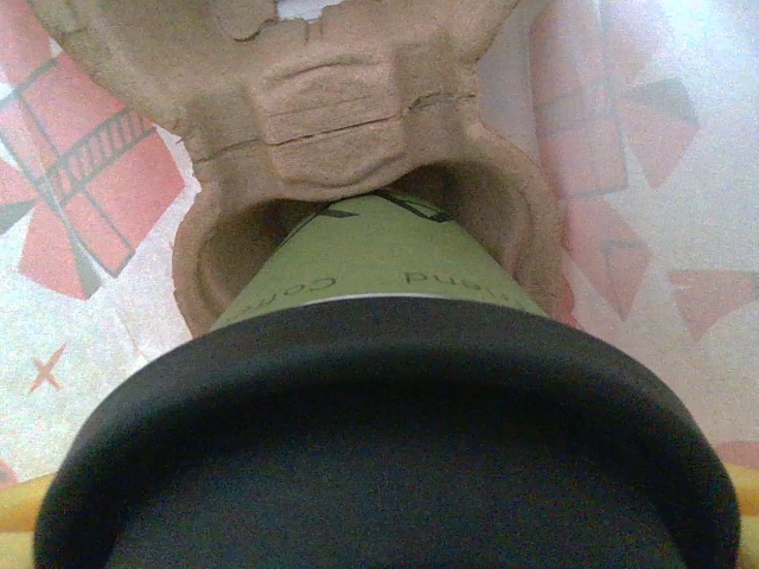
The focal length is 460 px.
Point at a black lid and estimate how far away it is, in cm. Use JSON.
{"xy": [359, 432], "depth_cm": 5.1}
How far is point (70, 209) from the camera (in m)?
0.162
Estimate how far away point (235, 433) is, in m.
0.054
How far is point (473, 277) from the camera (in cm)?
7.7
